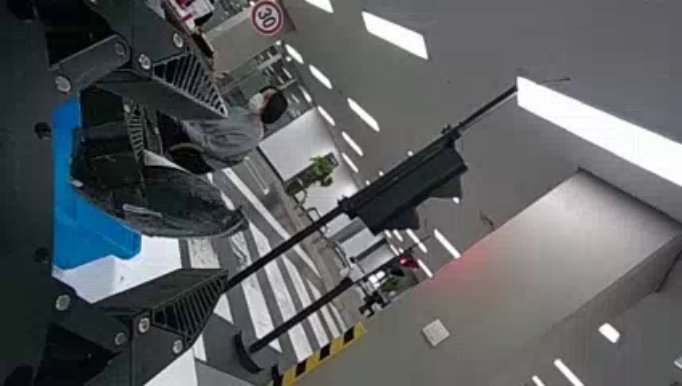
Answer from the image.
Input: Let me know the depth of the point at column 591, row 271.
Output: roughly 2025 millimetres
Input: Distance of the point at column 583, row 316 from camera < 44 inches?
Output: no
